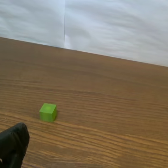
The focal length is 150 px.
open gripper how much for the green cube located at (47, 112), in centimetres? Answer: ~3.6 centimeters
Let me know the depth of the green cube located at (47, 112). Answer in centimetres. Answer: ~30.4 centimeters
